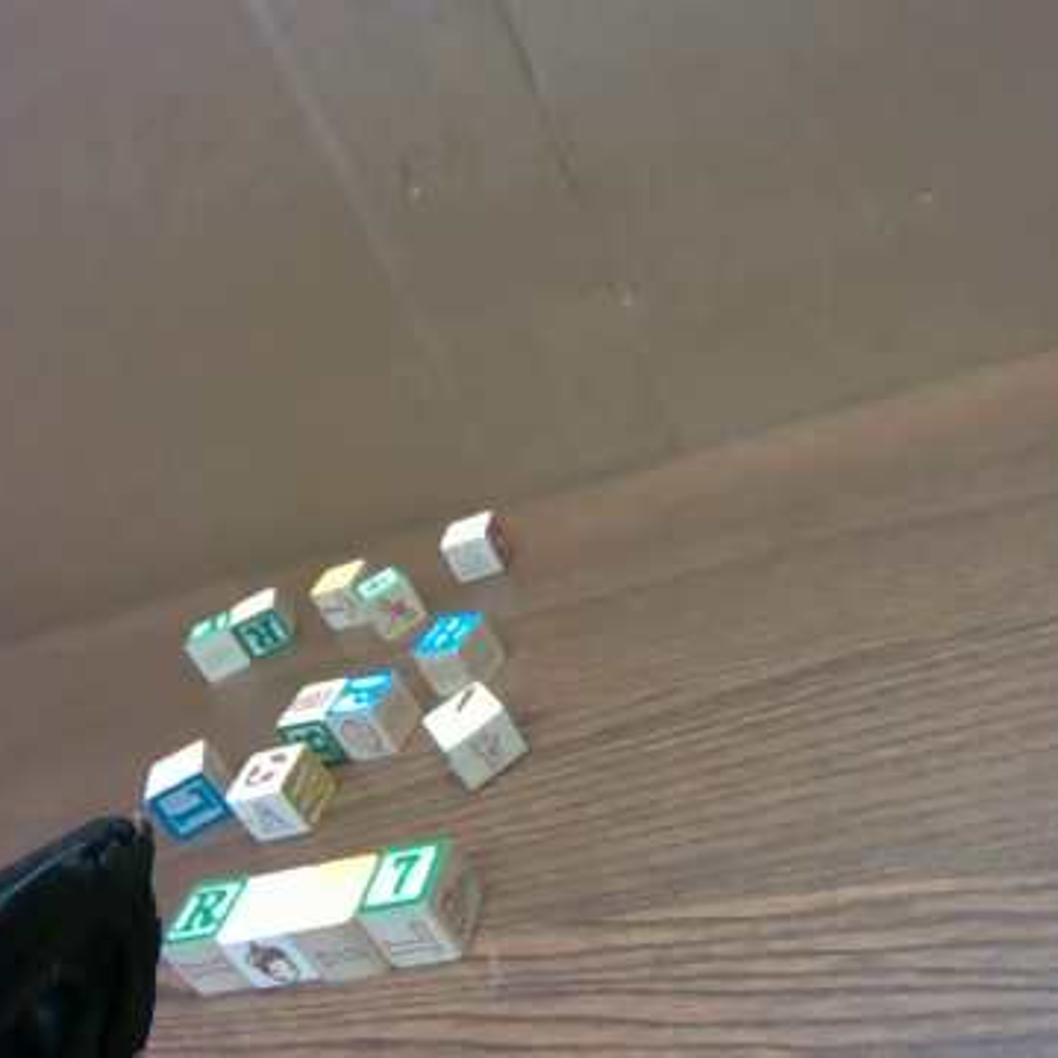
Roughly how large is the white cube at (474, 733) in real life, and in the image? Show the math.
Actual size ≈ 3.7 cm
Edges: (453, 700), (500, 771)
Apparent size = √((500 - 453)² + (771 - 700)²) = 85 px
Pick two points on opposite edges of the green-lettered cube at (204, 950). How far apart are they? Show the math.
Actual size ≈ 4.1 cm
Edges: (203, 883), (206, 995)
Apparent size = √((206 - 203)² + (995 - 883)²) = 112 px
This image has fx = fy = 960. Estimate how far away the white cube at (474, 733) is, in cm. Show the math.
Depth = focal length × actual size / apparent size = 960 × 3.7 / 85 = 41.8 cm
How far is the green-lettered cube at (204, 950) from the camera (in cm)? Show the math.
Depth = focal length × actual size / apparent size = 960 × 4.1 / 112 = 35.1 cm
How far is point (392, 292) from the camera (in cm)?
63.4
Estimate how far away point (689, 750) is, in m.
0.39
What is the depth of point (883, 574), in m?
0.44
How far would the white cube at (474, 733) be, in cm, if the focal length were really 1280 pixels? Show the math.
Depth = focal length × actual size / apparent size = 1280 × 3.7 / 85 = 55.7 cm
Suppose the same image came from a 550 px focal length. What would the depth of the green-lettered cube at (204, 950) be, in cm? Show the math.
Depth = focal length × actual size / apparent size = 550 × 4.1 / 112 = 20.1 cm
